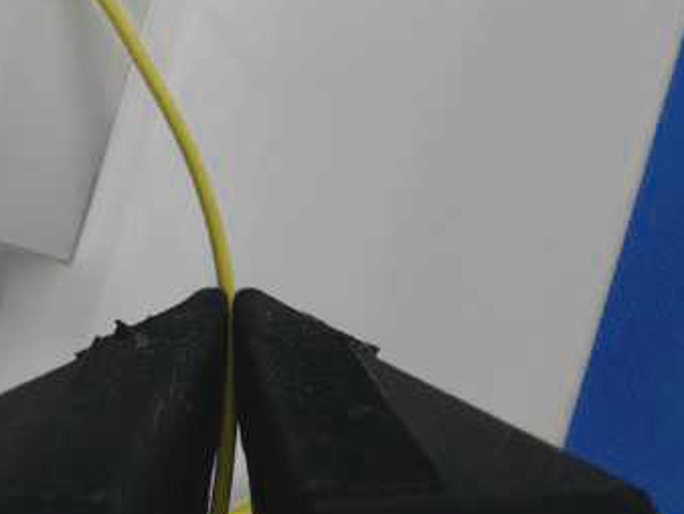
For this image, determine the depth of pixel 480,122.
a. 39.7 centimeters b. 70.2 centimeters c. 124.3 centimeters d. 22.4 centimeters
d.
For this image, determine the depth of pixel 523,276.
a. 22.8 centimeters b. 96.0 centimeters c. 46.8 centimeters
a.
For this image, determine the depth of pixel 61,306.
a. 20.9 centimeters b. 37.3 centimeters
a.
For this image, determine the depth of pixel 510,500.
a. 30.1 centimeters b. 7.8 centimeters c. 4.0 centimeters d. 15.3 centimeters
b.
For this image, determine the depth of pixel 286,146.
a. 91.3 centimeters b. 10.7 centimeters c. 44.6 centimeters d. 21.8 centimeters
d.
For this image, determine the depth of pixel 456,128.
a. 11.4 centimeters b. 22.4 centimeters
b.
